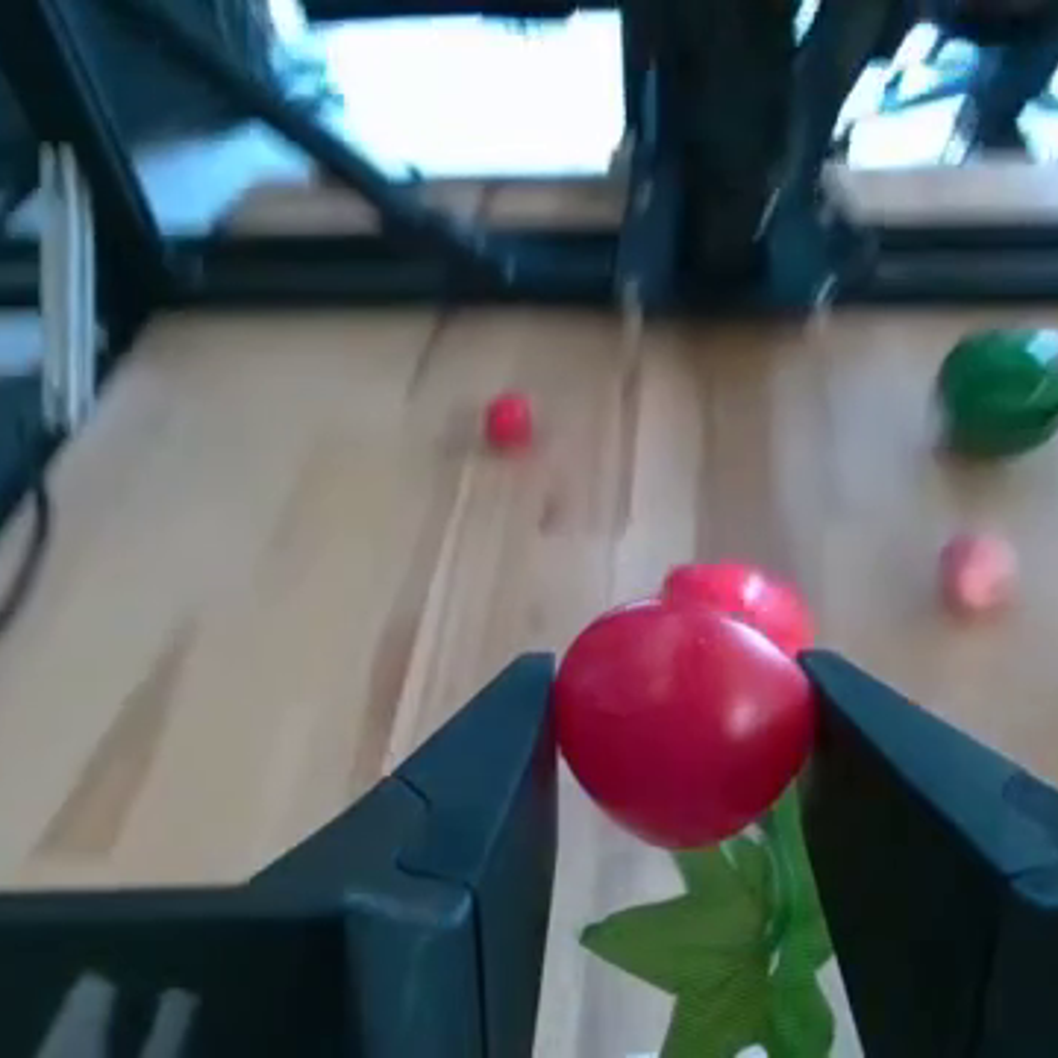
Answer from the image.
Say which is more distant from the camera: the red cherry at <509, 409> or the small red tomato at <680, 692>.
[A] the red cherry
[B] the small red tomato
[A]
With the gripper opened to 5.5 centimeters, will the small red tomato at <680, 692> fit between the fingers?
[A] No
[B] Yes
[B]
